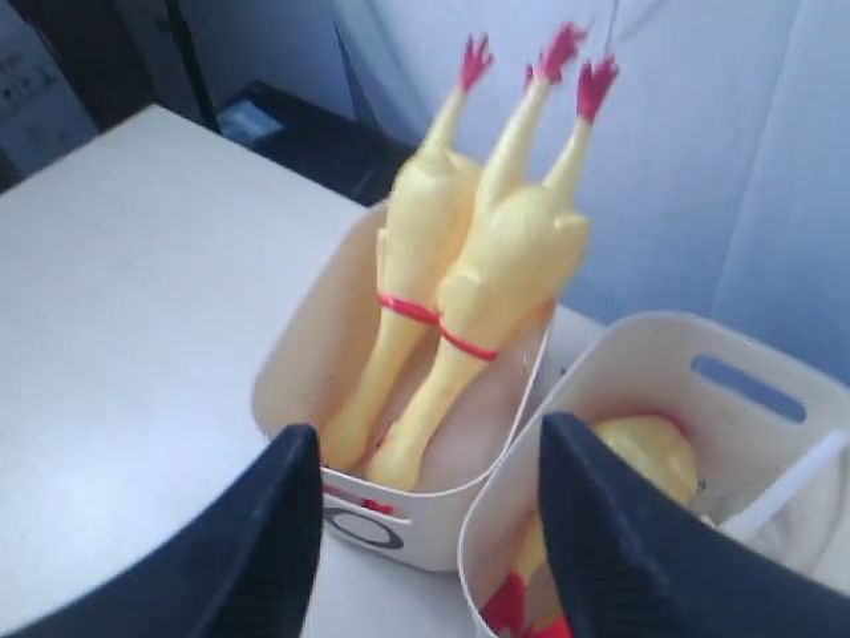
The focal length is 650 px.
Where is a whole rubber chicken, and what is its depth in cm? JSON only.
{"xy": [429, 205], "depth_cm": 46.7}
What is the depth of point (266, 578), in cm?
8.6
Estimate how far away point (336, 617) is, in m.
0.476
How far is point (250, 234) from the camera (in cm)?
76.6
